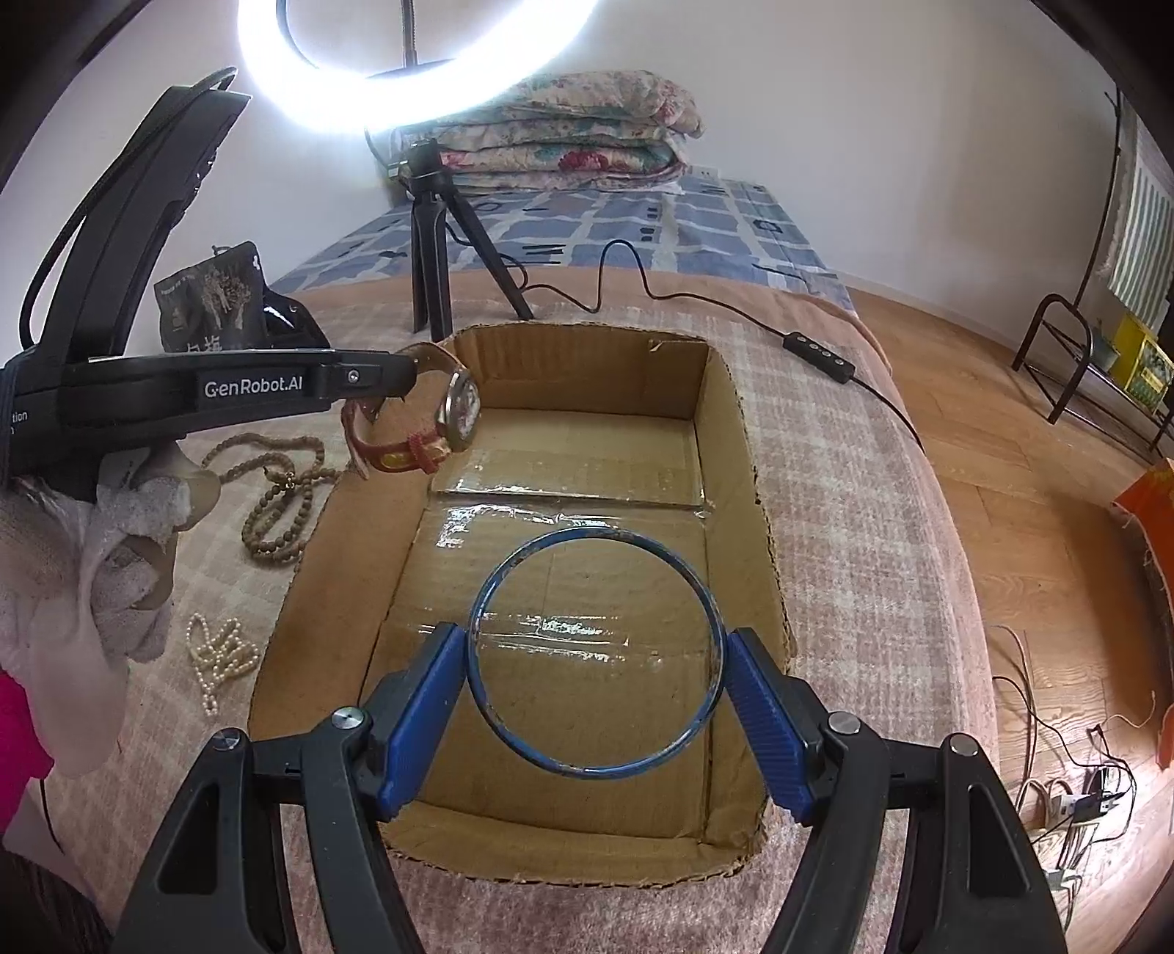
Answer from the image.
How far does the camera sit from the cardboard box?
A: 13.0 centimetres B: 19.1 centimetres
B

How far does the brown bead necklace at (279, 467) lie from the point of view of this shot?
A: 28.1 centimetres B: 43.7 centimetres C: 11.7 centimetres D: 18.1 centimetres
A

